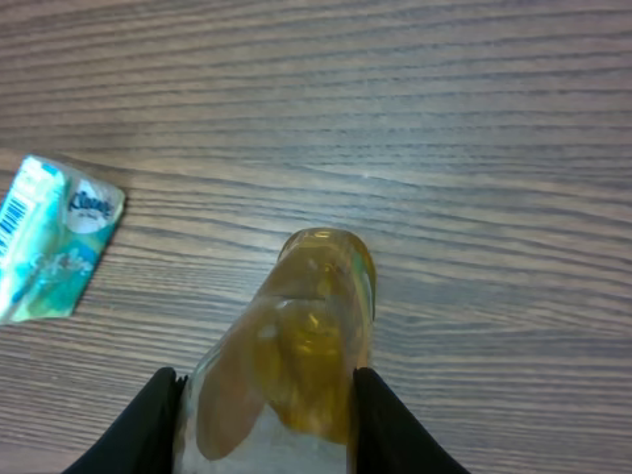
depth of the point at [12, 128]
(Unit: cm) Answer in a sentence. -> In camera coordinates, the point at [12, 128] has a depth of 22.9 cm.
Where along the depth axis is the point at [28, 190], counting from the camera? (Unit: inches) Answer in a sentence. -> Seen from the camera, the point at [28, 190] lies at a depth of 6.7 in.
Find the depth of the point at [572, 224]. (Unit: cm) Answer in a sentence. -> Seen from the camera, the point at [572, 224] lies at a depth of 21.6 cm.
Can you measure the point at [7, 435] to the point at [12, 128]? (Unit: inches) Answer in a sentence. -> The distance of the point at [7, 435] from the point at [12, 128] is about 6.8 in.
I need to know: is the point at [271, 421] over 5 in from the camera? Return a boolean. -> false
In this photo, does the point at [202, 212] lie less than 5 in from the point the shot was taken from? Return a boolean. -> false
